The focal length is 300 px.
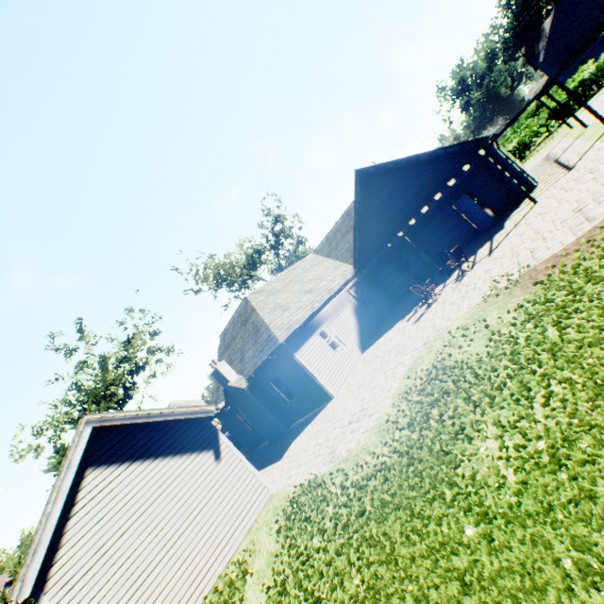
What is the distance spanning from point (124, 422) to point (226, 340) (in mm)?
14362

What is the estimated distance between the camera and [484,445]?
14.5 ft

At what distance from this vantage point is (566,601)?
2404 millimetres

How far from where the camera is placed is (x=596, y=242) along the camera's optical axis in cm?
642

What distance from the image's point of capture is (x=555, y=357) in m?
4.59

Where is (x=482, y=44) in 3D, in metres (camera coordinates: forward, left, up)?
(79.56, -47.61, 67.75)

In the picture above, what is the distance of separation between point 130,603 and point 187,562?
4.44 ft

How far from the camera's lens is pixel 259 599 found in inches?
232

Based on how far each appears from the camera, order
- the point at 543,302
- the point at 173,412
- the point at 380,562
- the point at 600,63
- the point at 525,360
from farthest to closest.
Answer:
1. the point at 600,63
2. the point at 173,412
3. the point at 543,302
4. the point at 525,360
5. the point at 380,562

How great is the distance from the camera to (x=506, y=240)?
1183 cm

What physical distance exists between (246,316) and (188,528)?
12.6 meters

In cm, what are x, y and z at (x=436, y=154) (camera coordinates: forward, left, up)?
(1598, -712, 782)

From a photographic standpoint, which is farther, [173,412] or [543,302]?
[173,412]

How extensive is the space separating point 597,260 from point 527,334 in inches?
77.8

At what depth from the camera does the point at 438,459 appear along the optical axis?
4.93 meters

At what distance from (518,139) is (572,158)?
61.0 feet

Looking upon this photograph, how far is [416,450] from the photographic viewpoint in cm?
557

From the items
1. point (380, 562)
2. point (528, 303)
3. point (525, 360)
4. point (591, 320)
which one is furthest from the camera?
point (528, 303)

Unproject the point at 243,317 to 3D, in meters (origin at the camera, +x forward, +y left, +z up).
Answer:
(20.38, 3.92, -1.05)

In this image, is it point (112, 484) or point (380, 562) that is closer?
point (380, 562)

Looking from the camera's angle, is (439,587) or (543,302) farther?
(543,302)

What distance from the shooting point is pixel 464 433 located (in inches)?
192

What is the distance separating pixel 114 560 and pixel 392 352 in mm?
10386
